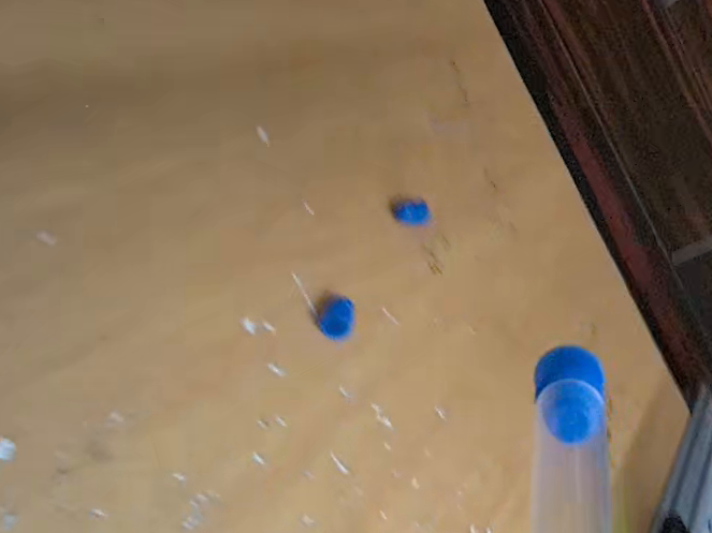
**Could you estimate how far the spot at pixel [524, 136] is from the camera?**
I'd estimate 67.3 cm.

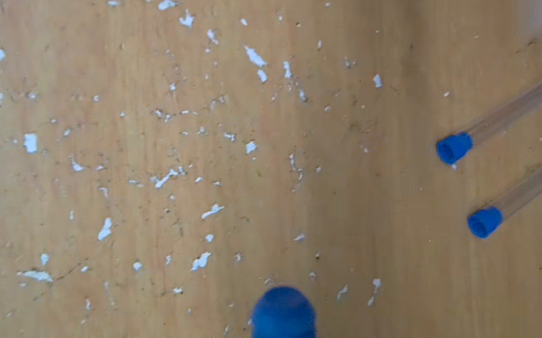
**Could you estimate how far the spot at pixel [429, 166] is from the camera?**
I'd estimate 27.9 cm.

